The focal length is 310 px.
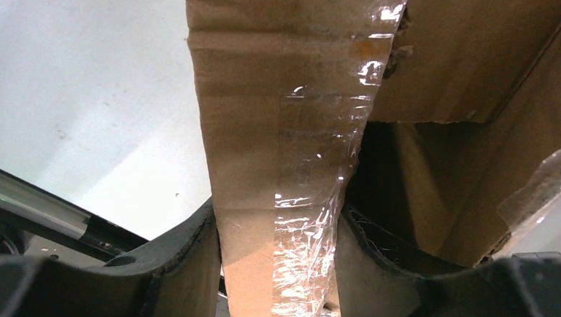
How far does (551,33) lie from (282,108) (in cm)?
10.0

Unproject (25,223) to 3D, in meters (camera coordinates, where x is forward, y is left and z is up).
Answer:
(0.236, 0.192, -0.049)

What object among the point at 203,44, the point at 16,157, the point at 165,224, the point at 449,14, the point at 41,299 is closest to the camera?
the point at 41,299

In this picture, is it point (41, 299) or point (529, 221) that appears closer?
point (41, 299)

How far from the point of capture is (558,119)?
10.6 cm

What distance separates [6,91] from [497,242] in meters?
0.27

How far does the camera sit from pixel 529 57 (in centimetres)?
11.4

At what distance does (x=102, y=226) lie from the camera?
0.26 metres

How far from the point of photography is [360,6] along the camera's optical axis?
3.38 inches

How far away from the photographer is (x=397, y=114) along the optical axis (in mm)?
127

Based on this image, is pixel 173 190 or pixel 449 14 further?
pixel 173 190

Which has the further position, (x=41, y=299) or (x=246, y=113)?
(x=246, y=113)

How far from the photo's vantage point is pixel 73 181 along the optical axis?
23.1cm

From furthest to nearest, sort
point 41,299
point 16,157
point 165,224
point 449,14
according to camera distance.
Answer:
1. point 165,224
2. point 16,157
3. point 449,14
4. point 41,299

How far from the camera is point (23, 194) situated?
0.745 feet

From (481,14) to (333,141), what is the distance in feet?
0.22

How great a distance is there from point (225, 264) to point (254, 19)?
6.4cm

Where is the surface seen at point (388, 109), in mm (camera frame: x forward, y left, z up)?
(125, -43, 20)

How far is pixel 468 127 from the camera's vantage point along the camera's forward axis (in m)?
0.14

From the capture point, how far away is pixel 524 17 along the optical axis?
0.347ft

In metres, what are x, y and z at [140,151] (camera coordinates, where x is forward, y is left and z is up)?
(0.232, 0.103, 0.005)

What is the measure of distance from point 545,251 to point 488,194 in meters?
0.50

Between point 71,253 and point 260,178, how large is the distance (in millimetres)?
227
